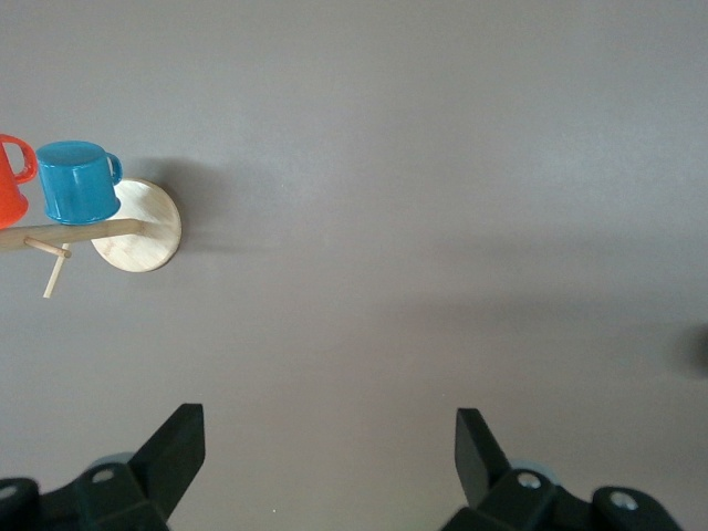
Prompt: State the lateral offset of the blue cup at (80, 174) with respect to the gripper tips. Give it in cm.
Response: left 27 centimeters

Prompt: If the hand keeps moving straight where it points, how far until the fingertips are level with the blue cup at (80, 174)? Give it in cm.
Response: 28 centimeters

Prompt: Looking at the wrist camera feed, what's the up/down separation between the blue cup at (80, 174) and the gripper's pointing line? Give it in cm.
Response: up 14 centimeters

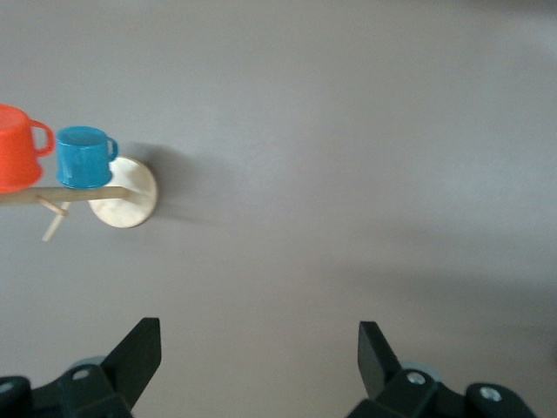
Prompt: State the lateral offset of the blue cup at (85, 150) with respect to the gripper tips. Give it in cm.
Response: left 25 centimeters

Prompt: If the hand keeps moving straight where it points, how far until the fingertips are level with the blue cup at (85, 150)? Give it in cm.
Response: 30 centimeters

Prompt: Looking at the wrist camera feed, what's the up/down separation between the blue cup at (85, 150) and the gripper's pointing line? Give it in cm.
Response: up 12 centimeters

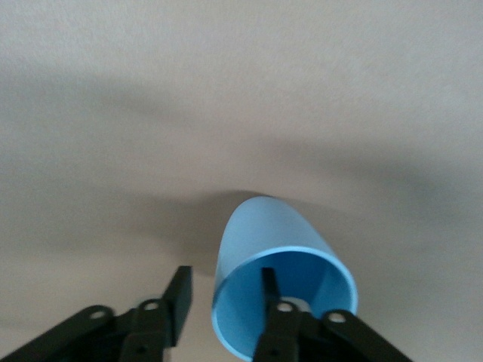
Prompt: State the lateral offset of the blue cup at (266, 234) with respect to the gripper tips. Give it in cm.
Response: right 2 centimeters

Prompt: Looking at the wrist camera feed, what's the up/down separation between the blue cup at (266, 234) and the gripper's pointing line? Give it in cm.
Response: up 4 centimeters

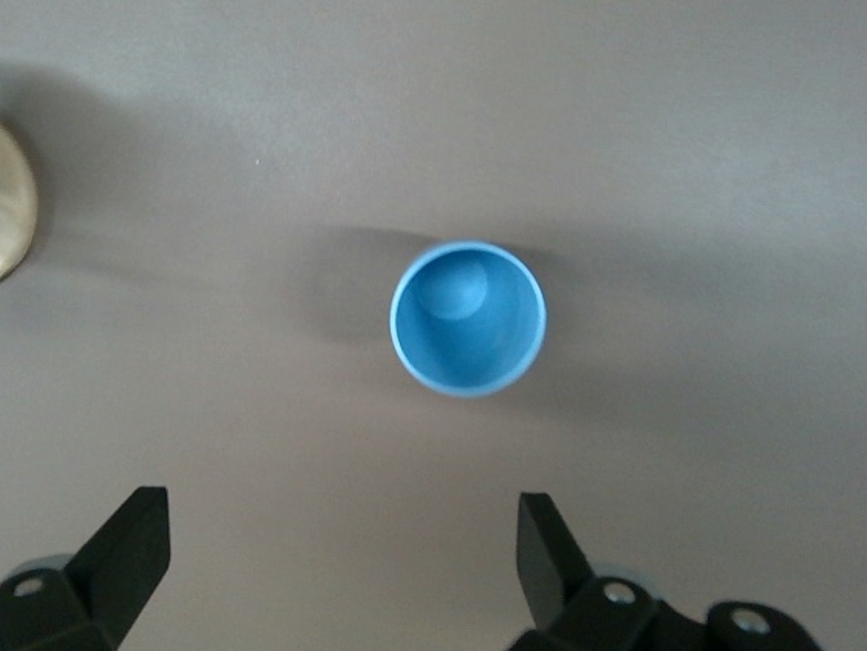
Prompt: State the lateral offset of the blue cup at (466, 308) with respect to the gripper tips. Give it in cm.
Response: right 7 centimeters

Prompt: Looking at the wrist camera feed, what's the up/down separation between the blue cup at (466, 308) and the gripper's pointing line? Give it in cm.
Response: up 4 centimeters

